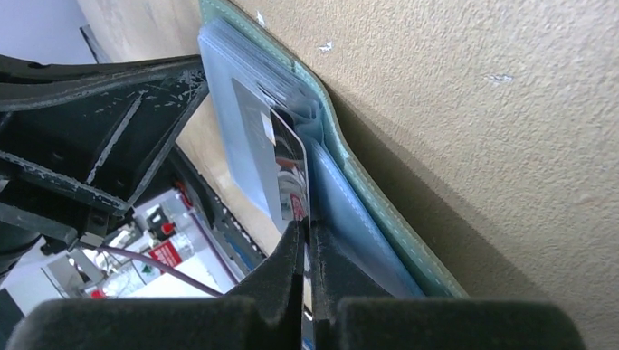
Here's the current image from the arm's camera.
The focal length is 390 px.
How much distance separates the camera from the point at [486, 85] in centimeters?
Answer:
The camera is 7.6 cm from the point at [486, 85].
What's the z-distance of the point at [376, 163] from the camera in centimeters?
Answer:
Around 12.2 cm.
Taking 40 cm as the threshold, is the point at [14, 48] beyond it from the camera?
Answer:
Yes
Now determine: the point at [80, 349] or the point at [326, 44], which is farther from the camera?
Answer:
The point at [326, 44] is further away.
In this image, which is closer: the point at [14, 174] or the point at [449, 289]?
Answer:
The point at [449, 289].
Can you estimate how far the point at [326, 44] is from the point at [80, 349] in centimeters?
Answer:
Close to 10.0 cm.
